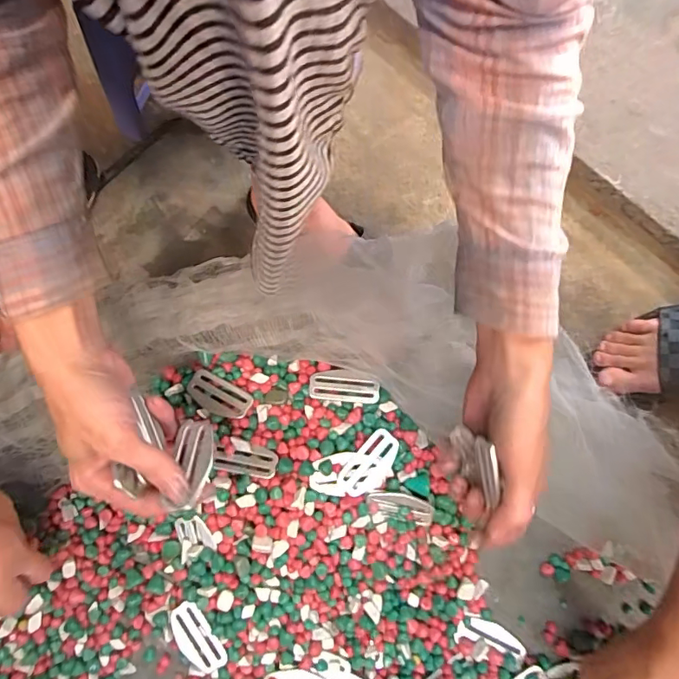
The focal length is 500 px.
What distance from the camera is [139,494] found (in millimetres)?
305

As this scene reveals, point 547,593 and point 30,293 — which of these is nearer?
point 30,293

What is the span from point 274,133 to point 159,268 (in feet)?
1.056

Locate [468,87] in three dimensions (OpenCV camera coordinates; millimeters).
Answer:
(75, -147, 291)

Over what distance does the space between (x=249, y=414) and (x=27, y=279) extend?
197mm

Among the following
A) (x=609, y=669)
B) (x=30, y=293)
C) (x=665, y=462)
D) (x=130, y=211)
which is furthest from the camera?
(x=130, y=211)

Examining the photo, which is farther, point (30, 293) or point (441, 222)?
point (441, 222)

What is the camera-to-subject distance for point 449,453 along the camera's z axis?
37.7cm

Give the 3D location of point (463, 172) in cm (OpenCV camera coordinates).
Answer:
(7.8, -10.5, 31.4)

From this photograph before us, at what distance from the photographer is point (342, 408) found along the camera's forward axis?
42.7 centimetres

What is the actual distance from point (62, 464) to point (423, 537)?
321mm

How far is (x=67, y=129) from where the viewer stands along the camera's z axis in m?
0.292

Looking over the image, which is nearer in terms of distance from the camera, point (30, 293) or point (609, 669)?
point (30, 293)

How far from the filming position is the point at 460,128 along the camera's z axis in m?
0.305

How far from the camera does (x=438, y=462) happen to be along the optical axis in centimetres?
43.1

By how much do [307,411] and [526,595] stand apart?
0.816 ft

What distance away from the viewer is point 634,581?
438mm

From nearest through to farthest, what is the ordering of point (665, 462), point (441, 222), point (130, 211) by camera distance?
point (665, 462), point (130, 211), point (441, 222)

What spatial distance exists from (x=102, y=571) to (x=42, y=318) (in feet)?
0.793

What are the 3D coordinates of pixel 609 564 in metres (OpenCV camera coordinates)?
(0.235, 0.196, 0.431)

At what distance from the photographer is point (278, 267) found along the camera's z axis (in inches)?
12.39

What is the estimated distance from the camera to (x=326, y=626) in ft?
1.373

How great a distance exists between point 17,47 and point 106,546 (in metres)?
0.368
